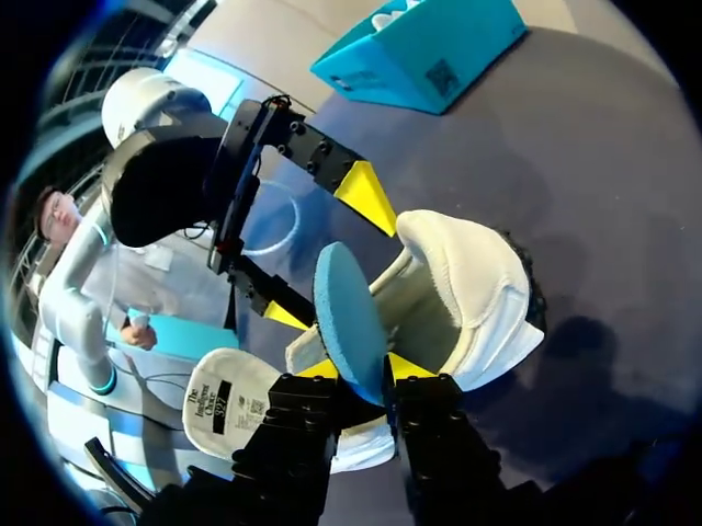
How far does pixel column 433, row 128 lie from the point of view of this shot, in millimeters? 249
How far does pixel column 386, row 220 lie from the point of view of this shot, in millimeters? 106
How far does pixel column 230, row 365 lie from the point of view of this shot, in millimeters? 110
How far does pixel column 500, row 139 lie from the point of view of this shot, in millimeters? 180
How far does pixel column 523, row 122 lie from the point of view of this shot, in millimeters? 161
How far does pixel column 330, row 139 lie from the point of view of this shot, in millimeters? 96
